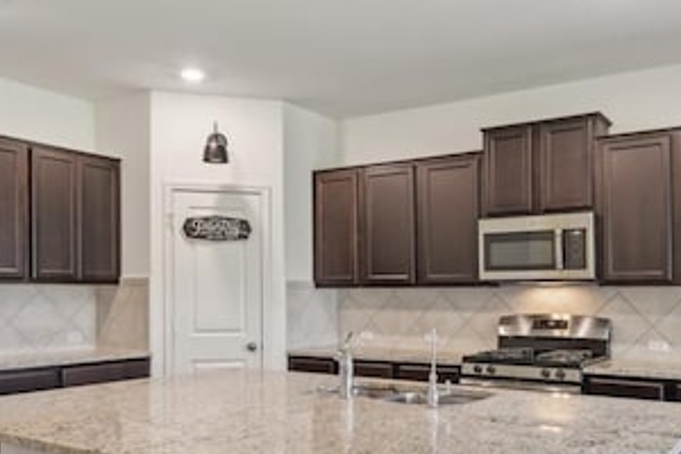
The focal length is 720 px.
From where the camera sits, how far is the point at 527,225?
14.6 feet

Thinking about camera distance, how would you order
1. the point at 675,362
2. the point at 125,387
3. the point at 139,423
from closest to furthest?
the point at 139,423
the point at 125,387
the point at 675,362

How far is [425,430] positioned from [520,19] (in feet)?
8.03

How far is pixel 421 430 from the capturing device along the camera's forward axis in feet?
6.62

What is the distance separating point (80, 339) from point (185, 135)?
5.34ft

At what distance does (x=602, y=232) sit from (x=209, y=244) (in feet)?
8.61

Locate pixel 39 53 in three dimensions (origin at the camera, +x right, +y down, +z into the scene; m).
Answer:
(-1.71, -0.98, 4.43)

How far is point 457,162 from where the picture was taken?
486 centimetres

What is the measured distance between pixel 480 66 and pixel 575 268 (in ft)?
4.52

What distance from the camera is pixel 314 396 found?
2756 millimetres

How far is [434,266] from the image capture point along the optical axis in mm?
4914

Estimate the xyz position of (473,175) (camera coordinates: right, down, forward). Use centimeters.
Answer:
(89, -33, 477)

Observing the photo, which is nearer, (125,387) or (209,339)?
(125,387)

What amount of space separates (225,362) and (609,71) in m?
3.20

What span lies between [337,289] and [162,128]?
1.78 m

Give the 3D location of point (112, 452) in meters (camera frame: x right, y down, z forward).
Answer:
(-0.56, 0.56, 1.79)

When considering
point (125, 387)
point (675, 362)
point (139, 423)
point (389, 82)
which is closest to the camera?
point (139, 423)

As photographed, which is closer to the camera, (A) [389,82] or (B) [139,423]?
(B) [139,423]

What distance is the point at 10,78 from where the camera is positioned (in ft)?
16.5

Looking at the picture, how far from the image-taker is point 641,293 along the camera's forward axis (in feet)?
14.3

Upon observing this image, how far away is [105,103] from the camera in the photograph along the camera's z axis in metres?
5.45

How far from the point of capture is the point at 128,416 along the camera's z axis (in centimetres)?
231

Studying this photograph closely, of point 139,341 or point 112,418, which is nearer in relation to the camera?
point 112,418
